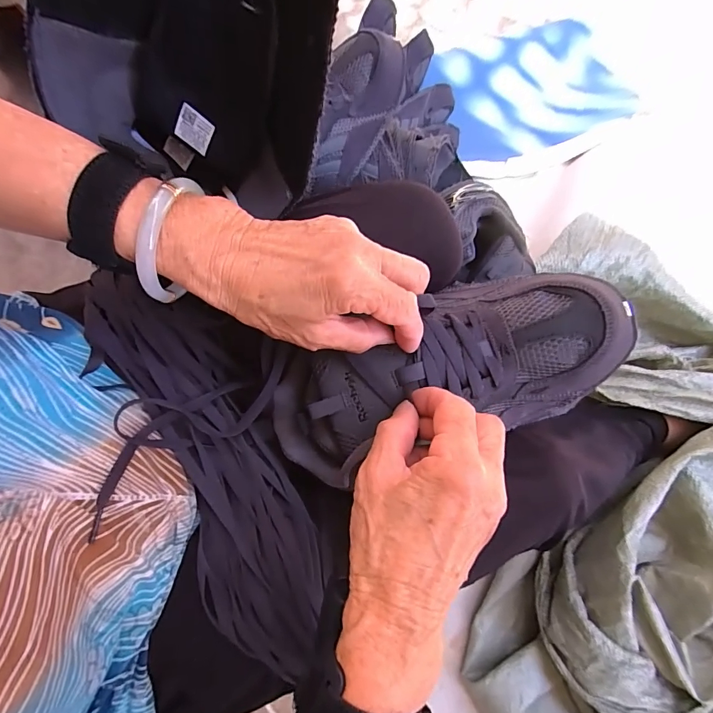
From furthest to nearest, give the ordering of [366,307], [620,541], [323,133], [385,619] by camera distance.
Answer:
1. [620,541]
2. [323,133]
3. [366,307]
4. [385,619]

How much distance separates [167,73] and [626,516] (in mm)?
632

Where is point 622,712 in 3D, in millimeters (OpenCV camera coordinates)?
(324, 434, 495)

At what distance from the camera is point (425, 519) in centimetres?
18.5

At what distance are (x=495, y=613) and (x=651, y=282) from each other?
1.749ft

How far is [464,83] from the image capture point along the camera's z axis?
2.651ft

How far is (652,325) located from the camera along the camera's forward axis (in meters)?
0.644

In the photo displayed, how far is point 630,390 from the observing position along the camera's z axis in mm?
557

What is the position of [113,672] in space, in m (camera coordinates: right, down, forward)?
(-0.150, 0.195, 0.249)

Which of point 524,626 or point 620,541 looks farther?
point 524,626

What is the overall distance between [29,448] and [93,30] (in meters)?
0.259

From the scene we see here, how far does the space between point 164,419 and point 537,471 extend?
26.3cm

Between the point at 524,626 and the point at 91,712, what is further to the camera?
the point at 524,626

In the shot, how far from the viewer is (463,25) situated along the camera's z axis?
924 mm

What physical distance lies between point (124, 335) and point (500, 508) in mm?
265

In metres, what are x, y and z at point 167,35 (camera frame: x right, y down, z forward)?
(-0.123, -0.209, 0.264)

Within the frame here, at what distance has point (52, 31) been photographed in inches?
9.65

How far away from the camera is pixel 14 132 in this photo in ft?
0.615

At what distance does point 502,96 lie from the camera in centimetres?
81.8

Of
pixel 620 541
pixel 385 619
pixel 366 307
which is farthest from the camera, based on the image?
pixel 620 541

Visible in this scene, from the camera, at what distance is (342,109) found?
42.0 centimetres

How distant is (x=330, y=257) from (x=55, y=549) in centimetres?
21.3
